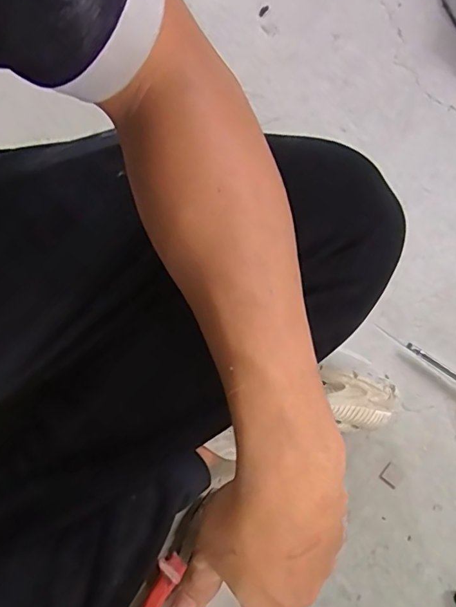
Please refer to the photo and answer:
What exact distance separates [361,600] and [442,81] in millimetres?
613

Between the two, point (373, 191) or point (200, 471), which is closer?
point (373, 191)

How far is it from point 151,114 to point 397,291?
1.147 feet

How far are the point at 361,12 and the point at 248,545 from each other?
0.70m

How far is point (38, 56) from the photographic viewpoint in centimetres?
24.7

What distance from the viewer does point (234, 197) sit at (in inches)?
10.40

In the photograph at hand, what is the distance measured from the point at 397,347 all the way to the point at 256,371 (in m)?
0.31

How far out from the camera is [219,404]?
350mm

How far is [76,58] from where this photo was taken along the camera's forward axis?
25.0 cm

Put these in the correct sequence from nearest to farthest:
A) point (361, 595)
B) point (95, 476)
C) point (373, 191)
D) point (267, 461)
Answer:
point (267, 461) → point (373, 191) → point (95, 476) → point (361, 595)

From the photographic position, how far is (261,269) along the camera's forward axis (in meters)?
0.26

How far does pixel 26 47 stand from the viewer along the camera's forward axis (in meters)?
0.24

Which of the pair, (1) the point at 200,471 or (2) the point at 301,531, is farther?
(1) the point at 200,471

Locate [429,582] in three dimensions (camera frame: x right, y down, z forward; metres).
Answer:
(0.181, 0.252, 0.411)

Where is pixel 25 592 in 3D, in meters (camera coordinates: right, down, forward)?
(-0.132, 0.192, 0.335)

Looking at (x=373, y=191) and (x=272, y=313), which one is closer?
(x=272, y=313)

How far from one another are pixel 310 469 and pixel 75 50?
22.2cm

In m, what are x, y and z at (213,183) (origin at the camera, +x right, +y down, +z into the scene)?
(-0.006, -0.061, 0.263)

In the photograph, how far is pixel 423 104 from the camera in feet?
2.05

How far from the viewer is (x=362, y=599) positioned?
41.3 centimetres

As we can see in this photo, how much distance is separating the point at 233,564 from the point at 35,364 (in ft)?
0.66

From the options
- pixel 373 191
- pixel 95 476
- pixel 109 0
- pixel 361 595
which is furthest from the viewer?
pixel 361 595

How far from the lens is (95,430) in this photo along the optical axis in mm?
367
